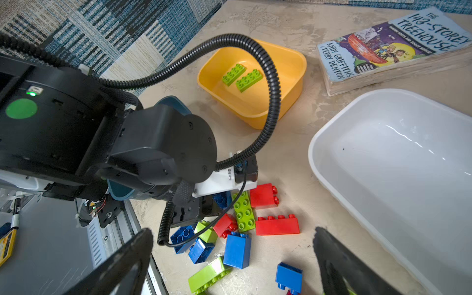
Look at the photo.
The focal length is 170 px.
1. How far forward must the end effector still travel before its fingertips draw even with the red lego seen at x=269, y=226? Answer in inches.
The red lego seen at x=269, y=226 lies ahead of the gripper tips, along the gripper axis, by 4.5 inches.
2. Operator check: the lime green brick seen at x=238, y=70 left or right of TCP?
To grasp the lime green brick seen at x=238, y=70, the jaws have to slide right.
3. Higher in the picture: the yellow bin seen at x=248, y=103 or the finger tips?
The yellow bin seen at x=248, y=103 is higher in the picture.
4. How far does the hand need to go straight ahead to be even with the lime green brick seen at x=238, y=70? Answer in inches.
The approach-axis offset between the TCP and the lime green brick seen at x=238, y=70 is 17.4 inches.
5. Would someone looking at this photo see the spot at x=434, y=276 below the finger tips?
Yes.
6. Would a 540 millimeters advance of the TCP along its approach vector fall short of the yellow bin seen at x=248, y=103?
No
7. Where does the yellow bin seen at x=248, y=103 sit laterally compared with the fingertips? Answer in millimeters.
In the left-right direction, the yellow bin seen at x=248, y=103 is displaced from the claw by 33 millimeters right.
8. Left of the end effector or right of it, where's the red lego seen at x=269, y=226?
With the gripper as reference, the red lego seen at x=269, y=226 sits to the right.
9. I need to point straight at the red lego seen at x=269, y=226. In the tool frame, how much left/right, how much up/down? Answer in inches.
To center the red lego seen at x=269, y=226 on the tool axis, the gripper moves 2.1 inches right and 5.1 inches down.
